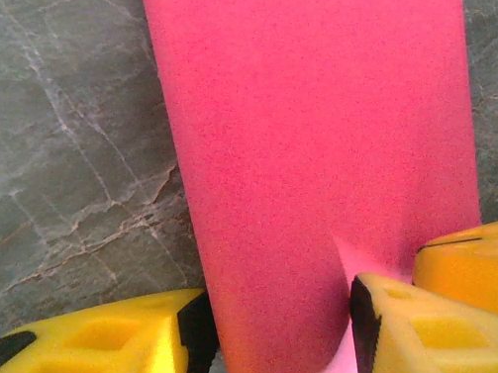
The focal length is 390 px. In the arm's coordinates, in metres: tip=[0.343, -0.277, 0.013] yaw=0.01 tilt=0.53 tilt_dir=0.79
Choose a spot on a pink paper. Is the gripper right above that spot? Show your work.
Pink paper: at (306, 30)
Where the gripper would land: (268, 294)
Gap right in the image: about 0.009 m
Gap up in the image: about 0.062 m
Image right, in the arm's axes = (cos(yaw), sin(yaw)) = (cos(0.01), sin(0.01)) = (1.000, 0.010)
Image up, in the arm's axes = (-sin(yaw), cos(yaw)) = (-0.010, 1.000)
Move = gap right * image right + gap up * image up = 0.009 * (1.000, 0.010) + 0.062 * (-0.010, 1.000) = (0.008, 0.062) m
Goal = tip + move = (0.343, -0.277) + (0.008, 0.062) = (0.351, -0.215) m
Distance to move = sqrt(0.008^2 + 0.062^2) = 0.063 m
Lined up (within 0.02 m)? 0.063 >= 0.02, so no
